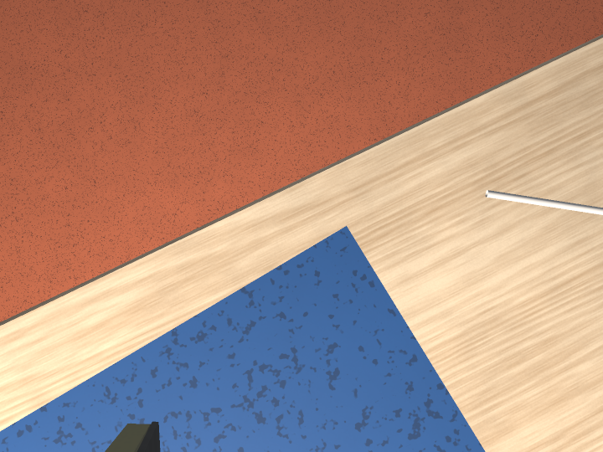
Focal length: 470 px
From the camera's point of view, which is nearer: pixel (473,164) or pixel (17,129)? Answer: pixel (473,164)
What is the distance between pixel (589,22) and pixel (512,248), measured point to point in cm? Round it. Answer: 102
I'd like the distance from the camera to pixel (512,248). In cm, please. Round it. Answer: 22
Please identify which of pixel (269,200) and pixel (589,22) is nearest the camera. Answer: pixel (269,200)
